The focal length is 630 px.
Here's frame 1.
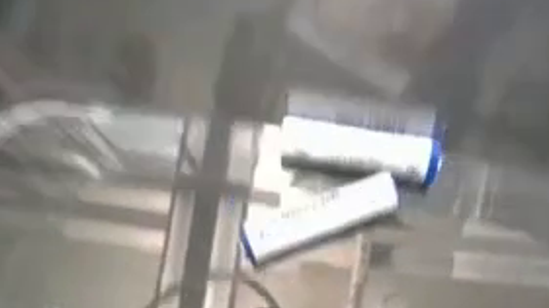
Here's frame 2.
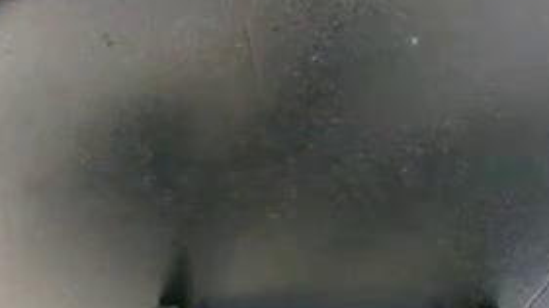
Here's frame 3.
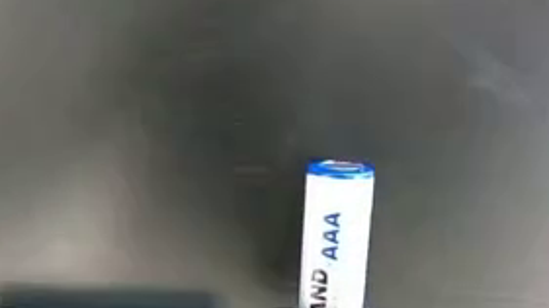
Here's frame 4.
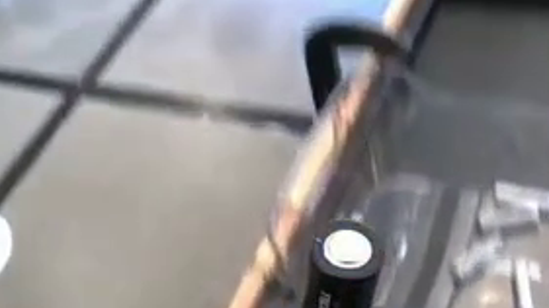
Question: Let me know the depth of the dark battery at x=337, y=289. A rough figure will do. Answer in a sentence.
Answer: The distance between the lens and the dark battery at x=337, y=289 is 87 millimetres.

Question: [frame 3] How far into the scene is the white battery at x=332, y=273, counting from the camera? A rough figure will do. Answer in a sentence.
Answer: The picture puts the white battery at x=332, y=273 at a depth of 104 millimetres.

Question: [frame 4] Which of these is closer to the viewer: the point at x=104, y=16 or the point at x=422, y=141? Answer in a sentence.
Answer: In the comparison between the point at x=104, y=16 and the point at x=422, y=141, the closer to the camera is the point at x=422, y=141.

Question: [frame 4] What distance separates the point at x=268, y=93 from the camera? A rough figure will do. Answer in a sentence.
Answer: The distance from the camera to the point at x=268, y=93 comes out to 1890 millimetres.

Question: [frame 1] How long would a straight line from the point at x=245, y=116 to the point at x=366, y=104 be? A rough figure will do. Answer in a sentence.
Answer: The straight-line distance between the point at x=245, y=116 and the point at x=366, y=104 is 36 millimetres.

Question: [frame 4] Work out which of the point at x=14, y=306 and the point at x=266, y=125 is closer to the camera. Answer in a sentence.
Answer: Checking the point at x=14, y=306 against the point at x=266, y=125, the one with less depth is the point at x=14, y=306.

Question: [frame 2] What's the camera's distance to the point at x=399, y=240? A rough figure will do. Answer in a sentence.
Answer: The point at x=399, y=240 has a depth from the camera of 108 millimetres.

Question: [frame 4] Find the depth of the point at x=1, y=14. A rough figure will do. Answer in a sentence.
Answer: The picture puts the point at x=1, y=14 at a depth of 2554 millimetres.

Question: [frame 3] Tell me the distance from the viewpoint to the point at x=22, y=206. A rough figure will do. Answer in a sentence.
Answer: Looking through the camera, the point at x=22, y=206 is about 115 millimetres away.

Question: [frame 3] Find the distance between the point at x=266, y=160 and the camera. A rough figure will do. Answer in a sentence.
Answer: The point at x=266, y=160 has a depth from the camera of 118 millimetres.

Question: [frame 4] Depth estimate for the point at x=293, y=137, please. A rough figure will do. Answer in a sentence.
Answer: Relative to the camera, the point at x=293, y=137 sits at a depth of 1740 millimetres.

